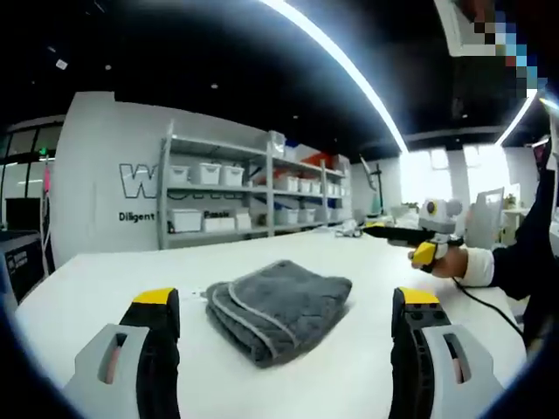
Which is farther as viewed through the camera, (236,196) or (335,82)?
(236,196)

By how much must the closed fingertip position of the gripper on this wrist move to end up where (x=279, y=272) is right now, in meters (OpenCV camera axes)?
(-0.005, 0.068, 0.209)

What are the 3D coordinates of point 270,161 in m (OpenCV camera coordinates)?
(-0.186, -0.706, 2.705)

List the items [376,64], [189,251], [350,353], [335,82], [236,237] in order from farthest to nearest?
[236,237] > [335,82] > [376,64] > [189,251] > [350,353]

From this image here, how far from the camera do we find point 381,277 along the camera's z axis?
16.00 inches

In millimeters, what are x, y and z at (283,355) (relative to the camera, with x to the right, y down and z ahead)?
(1, 176, 172)

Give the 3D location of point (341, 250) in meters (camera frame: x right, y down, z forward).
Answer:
(0.255, 0.178, 0.773)

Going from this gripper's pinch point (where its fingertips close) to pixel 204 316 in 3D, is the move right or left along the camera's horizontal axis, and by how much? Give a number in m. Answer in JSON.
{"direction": "left", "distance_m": 0.129}

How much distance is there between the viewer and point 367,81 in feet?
6.009

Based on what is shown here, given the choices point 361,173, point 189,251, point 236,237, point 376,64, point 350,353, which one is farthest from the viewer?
point 361,173

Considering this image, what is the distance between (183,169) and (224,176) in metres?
0.530

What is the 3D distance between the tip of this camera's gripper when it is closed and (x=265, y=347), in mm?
109

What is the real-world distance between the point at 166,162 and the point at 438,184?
6.050 meters

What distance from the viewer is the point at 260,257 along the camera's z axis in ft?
2.261

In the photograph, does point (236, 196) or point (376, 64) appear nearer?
point (376, 64)

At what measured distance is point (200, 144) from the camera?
6.792 ft

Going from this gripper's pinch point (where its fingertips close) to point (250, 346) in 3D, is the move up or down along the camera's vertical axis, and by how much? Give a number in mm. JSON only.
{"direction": "down", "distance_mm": 99}

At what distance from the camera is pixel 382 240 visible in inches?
35.76

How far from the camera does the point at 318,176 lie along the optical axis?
14.451 feet

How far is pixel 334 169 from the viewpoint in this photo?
5.155 meters

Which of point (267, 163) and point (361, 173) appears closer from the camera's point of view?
point (267, 163)

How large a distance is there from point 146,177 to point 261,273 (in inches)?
100.29

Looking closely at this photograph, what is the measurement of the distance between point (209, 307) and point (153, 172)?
2.575m

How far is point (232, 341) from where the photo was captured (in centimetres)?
19.6

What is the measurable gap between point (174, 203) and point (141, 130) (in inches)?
48.35

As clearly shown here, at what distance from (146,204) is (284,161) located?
7.524 ft

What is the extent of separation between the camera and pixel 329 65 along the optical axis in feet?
6.327
